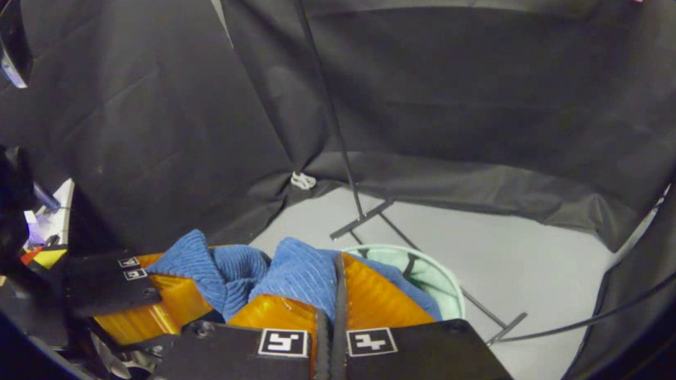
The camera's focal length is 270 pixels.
> Tell me how far into the scene the surface at (358,273) sits, measured from the camera.
A: 7.4 centimeters
B: 4.4 centimeters
C: 2.6 centimeters
D: 12.5 centimeters
D
> What is the distance between the camera and the surface at (451,235)?
A: 92.8 centimeters
B: 164.4 centimeters
C: 291.4 centimeters
D: 52.3 centimeters
A
> Looking at this photo, is the surface at (282,133) or the surface at (166,114) farther from where the picture was taken?
A: the surface at (166,114)
B: the surface at (282,133)
B
> Measure the surface at (271,139) to the surface at (365,238), straight line.
A: 95.6 centimeters
B: 62.9 centimeters
C: 41.4 centimeters
D: 27.3 centimeters
B
> Give me the depth of the surface at (245,228).
A: 72.7 centimeters
B: 116.7 centimeters
B
